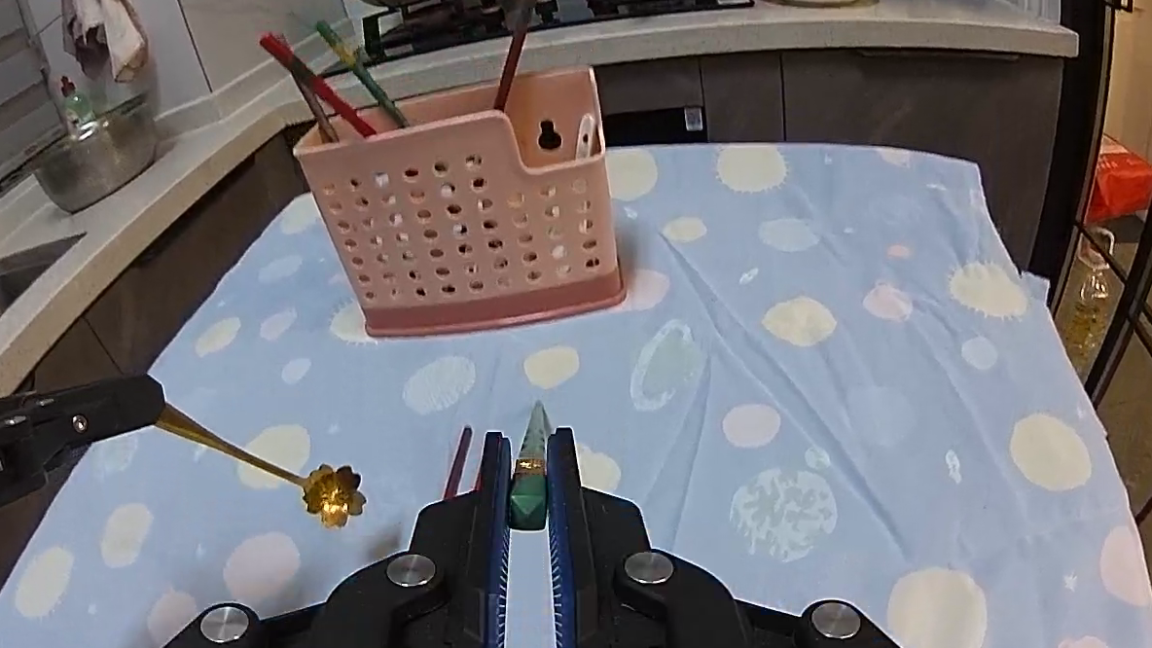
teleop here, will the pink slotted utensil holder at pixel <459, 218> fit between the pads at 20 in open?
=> yes
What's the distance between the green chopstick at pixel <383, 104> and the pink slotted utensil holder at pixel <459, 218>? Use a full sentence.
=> The distance from the green chopstick at pixel <383, 104> to the pink slotted utensil holder at pixel <459, 218> is 3.8 in.
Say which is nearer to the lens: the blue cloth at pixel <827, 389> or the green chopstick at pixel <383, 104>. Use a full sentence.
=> Comparing the blue cloth at pixel <827, 389> and the green chopstick at pixel <383, 104>, the smaller distance from the camera belongs to the blue cloth.
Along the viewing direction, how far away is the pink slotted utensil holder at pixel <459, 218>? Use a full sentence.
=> The distance between the lens and the pink slotted utensil holder at pixel <459, 218> is 14.1 in.
